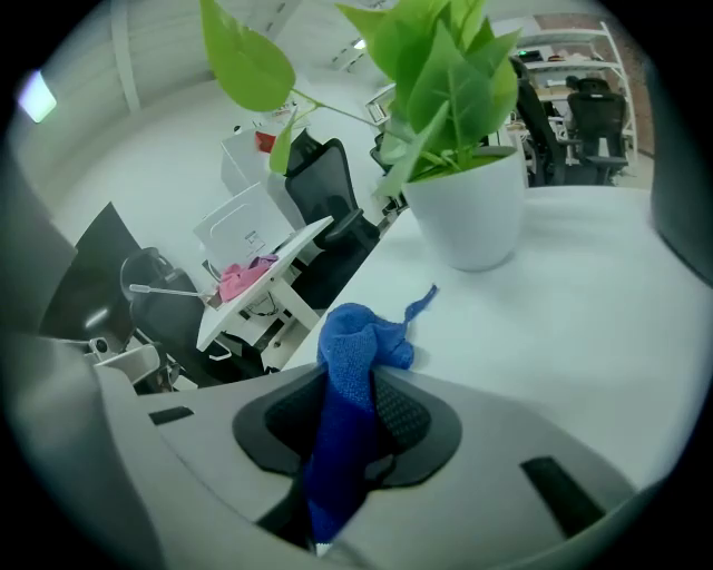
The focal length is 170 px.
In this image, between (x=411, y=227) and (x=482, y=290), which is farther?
(x=411, y=227)

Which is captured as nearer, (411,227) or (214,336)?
(411,227)

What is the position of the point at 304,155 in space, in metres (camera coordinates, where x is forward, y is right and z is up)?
(0.813, -0.286, 0.722)

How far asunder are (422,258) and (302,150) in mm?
1014

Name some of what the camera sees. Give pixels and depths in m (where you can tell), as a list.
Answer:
- table (580, 335)
- cloth (357, 344): 0.103 m

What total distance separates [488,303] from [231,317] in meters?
0.52

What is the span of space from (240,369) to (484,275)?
98.8 cm

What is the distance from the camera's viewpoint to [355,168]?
2094 millimetres

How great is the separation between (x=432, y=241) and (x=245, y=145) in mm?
1358

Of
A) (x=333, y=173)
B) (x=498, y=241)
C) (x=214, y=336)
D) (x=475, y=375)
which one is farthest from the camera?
(x=333, y=173)

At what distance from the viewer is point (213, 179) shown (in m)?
1.11

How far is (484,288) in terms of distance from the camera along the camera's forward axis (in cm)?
11.0

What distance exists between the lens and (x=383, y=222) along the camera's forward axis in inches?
96.11

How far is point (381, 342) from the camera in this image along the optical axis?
0.364 ft

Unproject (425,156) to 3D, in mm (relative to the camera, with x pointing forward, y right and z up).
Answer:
(106, 54, 95)

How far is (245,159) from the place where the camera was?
2.776ft

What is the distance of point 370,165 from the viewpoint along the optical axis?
2.30 meters

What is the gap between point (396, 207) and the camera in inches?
103.54
